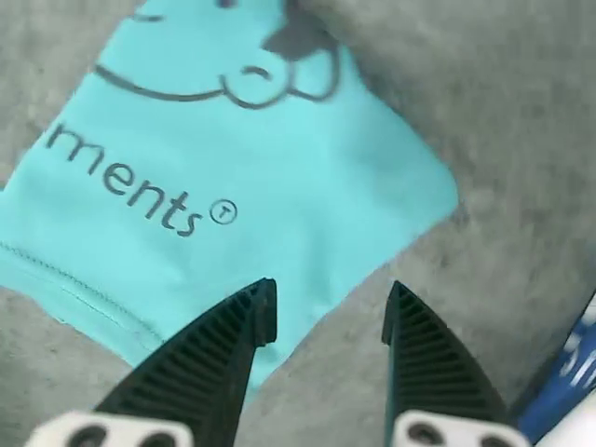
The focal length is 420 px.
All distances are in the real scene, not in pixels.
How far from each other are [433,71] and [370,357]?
150 mm

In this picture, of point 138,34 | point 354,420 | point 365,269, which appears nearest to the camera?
point 138,34

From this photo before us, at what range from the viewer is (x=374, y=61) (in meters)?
0.182

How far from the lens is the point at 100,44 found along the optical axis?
18.0 cm

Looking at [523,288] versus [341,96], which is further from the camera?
[523,288]

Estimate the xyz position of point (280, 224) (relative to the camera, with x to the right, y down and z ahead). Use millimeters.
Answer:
(-13, 0, 207)

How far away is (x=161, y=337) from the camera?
0.753 feet

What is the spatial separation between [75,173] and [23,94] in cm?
4.0

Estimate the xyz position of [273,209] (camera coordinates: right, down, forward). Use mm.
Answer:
(-16, -7, 204)

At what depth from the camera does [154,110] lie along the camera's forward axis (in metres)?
0.189

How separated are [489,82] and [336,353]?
155 mm

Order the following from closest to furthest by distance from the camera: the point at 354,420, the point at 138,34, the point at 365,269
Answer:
1. the point at 138,34
2. the point at 365,269
3. the point at 354,420

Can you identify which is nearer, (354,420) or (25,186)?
(25,186)

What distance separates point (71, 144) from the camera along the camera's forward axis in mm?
194

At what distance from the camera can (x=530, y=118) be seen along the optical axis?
19.0 centimetres

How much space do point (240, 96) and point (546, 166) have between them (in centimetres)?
14.4

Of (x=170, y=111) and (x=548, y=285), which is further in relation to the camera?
(x=548, y=285)

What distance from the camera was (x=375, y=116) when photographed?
187 mm

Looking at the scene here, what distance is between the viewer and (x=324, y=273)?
216 mm

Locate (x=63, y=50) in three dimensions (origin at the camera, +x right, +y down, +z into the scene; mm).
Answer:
(-105, -75, 181)

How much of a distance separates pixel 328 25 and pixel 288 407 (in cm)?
20.3

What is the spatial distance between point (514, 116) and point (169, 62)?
0.506ft

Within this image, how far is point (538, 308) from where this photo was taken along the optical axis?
0.222 m
